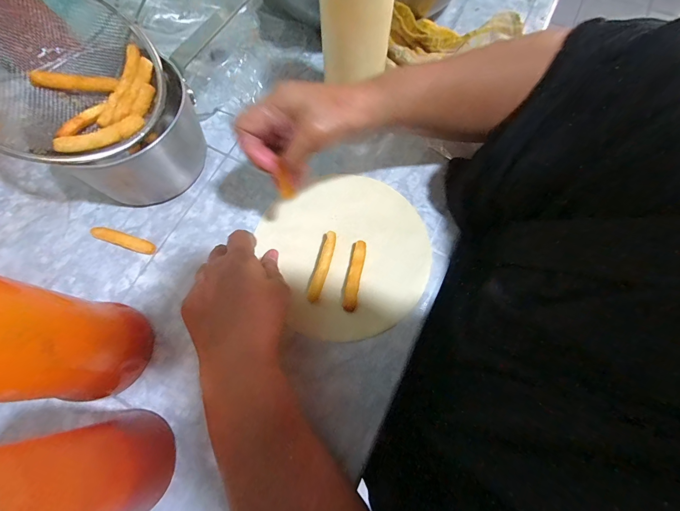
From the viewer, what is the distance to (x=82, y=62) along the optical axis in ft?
1.072

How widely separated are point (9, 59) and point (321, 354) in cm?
39.7

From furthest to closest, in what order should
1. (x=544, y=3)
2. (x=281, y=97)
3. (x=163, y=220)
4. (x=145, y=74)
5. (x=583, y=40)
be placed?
(x=544, y=3) > (x=163, y=220) > (x=145, y=74) > (x=583, y=40) > (x=281, y=97)

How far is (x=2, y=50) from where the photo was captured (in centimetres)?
29.1

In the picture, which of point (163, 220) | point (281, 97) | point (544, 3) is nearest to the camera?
point (281, 97)

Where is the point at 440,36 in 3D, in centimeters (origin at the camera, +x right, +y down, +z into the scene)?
(12.4, -27.0, 39.5)

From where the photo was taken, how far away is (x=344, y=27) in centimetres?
30.2

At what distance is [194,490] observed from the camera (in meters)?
0.276

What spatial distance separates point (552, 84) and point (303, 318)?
307mm

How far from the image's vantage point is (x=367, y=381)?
0.990ft

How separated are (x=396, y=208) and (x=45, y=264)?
0.385 m

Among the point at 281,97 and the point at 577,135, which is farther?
the point at 577,135

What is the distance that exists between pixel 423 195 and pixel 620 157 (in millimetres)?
169

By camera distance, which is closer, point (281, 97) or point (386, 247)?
point (281, 97)

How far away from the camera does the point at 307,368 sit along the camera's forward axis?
11.87 inches

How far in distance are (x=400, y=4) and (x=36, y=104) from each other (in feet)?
1.277

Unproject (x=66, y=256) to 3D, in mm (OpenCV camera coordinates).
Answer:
(-297, 1, 347)

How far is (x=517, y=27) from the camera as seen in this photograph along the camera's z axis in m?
0.396

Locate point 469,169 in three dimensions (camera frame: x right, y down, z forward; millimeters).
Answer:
(141, -94, 349)

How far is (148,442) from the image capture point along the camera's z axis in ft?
0.864

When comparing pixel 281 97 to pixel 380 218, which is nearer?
pixel 281 97

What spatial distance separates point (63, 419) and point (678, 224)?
21.58 inches

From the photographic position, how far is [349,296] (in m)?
0.320
